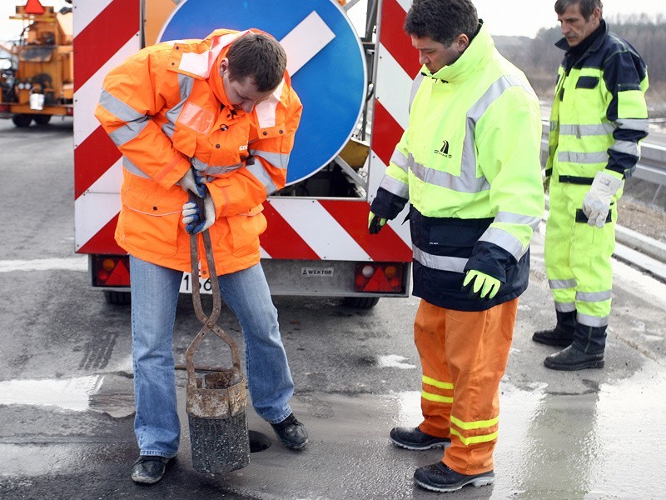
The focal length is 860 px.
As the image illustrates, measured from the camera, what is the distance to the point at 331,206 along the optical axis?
466 centimetres

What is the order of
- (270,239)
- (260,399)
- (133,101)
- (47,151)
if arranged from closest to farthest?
1. (133,101)
2. (260,399)
3. (270,239)
4. (47,151)

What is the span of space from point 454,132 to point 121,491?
1817 millimetres

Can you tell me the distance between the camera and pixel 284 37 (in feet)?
13.8

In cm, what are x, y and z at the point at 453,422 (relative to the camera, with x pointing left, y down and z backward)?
(-47, 68, -340)

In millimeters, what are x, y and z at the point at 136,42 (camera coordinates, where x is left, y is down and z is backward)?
(985, -1044, -4336)

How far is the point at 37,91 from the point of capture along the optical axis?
16734 mm

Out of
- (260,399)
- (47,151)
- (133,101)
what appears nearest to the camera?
(133,101)

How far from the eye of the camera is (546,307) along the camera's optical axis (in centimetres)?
584

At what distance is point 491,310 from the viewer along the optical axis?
10.7 ft

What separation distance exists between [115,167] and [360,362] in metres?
1.65

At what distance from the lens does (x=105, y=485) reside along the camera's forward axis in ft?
10.7

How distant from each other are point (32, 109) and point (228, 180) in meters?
14.8

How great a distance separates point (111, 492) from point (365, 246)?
2.05 m

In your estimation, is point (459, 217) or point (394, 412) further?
point (394, 412)

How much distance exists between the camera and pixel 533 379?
4574 millimetres

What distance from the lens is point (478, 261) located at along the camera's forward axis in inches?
118

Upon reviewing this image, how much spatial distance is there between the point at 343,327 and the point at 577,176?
163cm

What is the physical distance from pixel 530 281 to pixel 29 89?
1314 cm

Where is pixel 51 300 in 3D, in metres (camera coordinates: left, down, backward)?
(1.78, 0.32, -5.44)

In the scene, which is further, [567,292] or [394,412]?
[567,292]

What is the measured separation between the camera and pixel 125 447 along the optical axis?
354 cm

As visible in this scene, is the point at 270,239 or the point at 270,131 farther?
the point at 270,239
